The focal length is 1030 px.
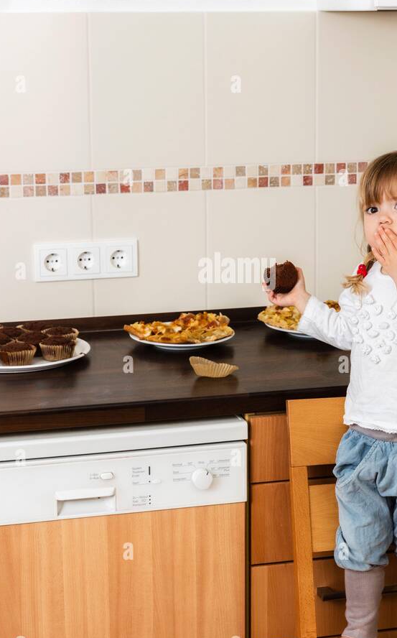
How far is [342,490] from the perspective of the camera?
5.64 ft

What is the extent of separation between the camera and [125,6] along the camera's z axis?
2.22 metres

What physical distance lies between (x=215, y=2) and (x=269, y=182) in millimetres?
412

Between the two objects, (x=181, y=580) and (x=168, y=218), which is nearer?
(x=181, y=580)

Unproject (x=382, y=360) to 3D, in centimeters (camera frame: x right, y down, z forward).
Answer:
(31, 7, 171)

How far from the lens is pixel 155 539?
72.0 inches

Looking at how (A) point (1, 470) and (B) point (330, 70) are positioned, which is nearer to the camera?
(A) point (1, 470)

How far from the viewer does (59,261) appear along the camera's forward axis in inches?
89.8

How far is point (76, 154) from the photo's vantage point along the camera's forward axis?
225cm

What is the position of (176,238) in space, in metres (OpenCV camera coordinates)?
(-0.05, -0.18, 2.33)

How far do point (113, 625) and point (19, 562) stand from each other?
208 millimetres

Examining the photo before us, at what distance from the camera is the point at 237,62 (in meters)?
2.28

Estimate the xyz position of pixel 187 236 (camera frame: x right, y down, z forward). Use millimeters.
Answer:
(-26, -187, 2330)

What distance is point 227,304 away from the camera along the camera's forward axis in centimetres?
239

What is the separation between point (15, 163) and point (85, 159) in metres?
0.15

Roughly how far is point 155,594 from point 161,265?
78cm

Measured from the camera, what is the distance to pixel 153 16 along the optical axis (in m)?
2.22

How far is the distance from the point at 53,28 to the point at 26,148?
0.26 meters

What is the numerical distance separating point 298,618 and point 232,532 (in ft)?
0.67

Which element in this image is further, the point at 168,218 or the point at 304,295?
the point at 168,218

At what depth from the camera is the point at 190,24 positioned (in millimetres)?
2244
